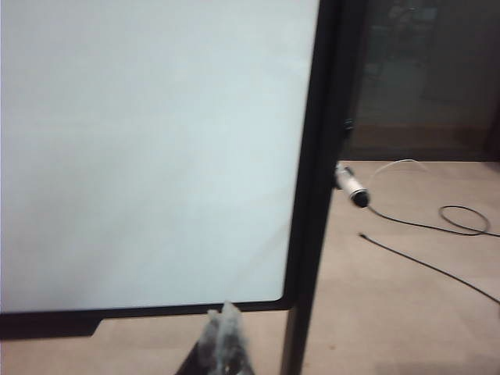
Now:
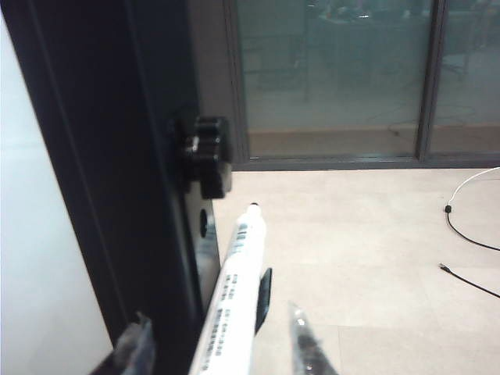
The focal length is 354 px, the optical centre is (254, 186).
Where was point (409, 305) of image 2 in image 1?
[338, 262]
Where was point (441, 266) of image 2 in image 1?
[360, 234]
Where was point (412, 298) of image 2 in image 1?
[339, 257]
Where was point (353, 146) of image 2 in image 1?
hidden
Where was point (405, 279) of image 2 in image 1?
[334, 244]
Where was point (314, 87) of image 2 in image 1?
hidden
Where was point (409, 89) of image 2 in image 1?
hidden
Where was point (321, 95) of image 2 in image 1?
hidden
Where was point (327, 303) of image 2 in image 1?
hidden
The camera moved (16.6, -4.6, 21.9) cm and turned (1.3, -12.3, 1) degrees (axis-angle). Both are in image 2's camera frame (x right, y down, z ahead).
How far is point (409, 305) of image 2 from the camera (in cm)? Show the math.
Match in image 1: (338, 262)
Lens distortion: small
Corrected for the turn = (338, 262) rotated by (-1.3, 12.3, -1) degrees = (426, 275)
Parallax in y = 275 - 305 = -30 px
Pixels from centre = 275 - 186 = 89 px
Depth = (focal length * move down - pixels from centre * move ahead) / parallax = (354 * (-4.6) - 89 * 21.9) / (-30) = (-1628.4 - 1949.1) / (-30) = -3577.5 / (-30) = 119.2 cm
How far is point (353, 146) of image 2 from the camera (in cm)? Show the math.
Match in image 1: hidden, so can't triangulate
Depth by eye ≈ 217.9 cm
